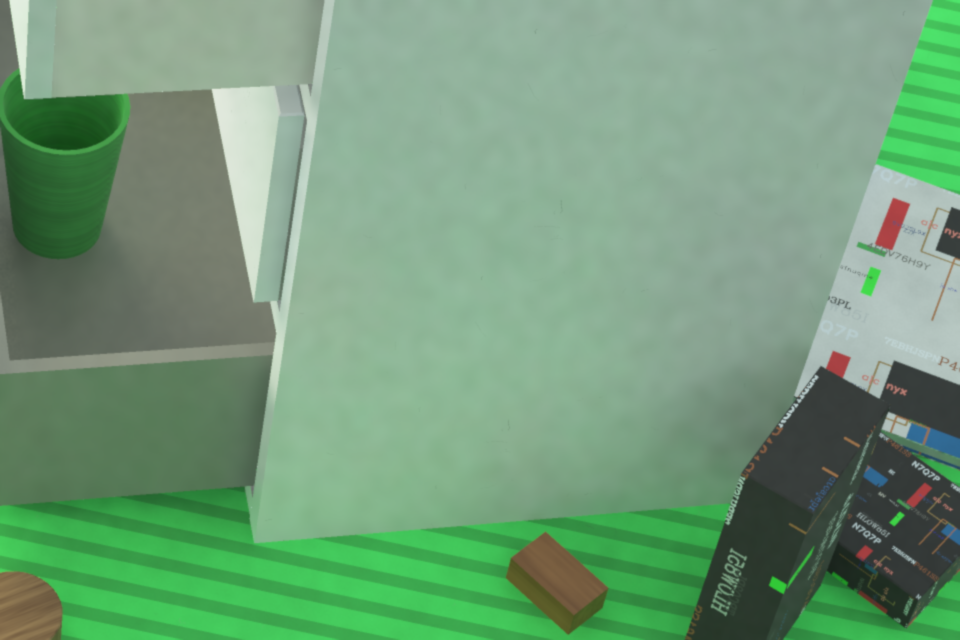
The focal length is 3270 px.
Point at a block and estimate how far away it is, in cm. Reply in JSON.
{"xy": [556, 583], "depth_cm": 171.3}
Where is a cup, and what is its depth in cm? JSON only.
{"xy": [60, 166], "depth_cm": 172.9}
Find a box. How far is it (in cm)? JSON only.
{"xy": [789, 513], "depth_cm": 159.4}
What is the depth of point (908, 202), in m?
1.93
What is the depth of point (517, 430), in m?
1.69
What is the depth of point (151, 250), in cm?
181.6
